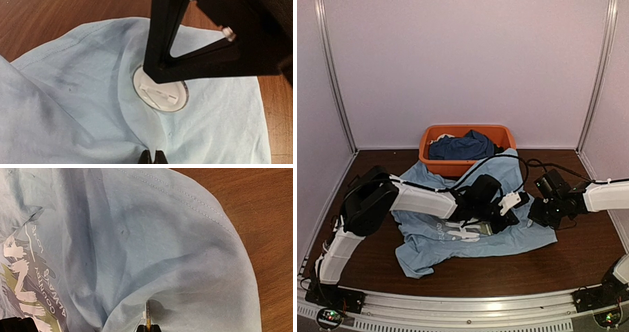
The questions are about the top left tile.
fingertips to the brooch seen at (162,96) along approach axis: 4.1 centimeters.
